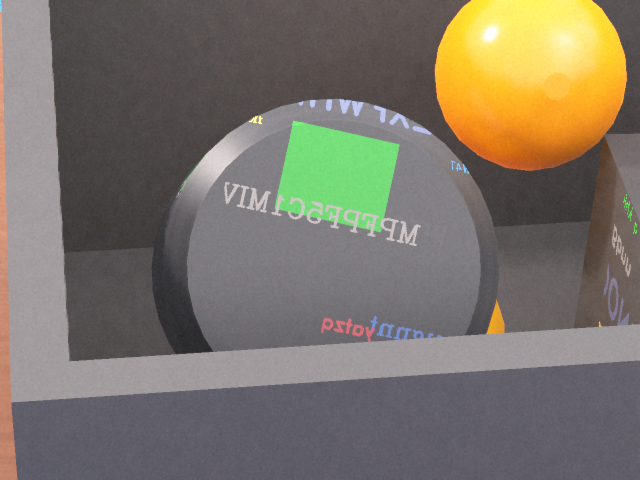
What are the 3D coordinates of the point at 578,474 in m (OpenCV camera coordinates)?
(0.059, 0.054, 0.531)

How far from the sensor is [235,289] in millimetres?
598

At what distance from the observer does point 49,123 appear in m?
0.59

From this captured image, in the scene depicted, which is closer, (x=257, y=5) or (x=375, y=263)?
(x=375, y=263)

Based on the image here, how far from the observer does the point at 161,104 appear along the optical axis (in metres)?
0.80

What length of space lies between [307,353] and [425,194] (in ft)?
0.33

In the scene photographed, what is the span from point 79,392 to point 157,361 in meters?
0.02

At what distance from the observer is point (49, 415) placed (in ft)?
1.65

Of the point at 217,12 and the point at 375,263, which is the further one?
the point at 217,12

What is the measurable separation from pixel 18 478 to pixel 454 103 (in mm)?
251

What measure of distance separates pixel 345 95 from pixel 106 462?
0.32 m

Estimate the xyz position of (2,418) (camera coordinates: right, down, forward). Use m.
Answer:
(-0.103, 0.058, 0.758)

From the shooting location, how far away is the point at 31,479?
51.2cm

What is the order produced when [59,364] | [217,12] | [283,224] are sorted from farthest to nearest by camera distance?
[217,12]
[283,224]
[59,364]

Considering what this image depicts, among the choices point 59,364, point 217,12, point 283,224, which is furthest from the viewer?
point 217,12

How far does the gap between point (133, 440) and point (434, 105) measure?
0.33 meters

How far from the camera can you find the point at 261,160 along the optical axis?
59.9cm

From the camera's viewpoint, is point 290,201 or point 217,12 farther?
point 217,12

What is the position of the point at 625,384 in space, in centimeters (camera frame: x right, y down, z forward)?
(6.8, 3.2, 51.7)

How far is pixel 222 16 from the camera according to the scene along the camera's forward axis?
2.562 ft

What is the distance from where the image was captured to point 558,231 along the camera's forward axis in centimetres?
84.4

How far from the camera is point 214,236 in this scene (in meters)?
0.60

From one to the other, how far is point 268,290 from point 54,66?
0.21m
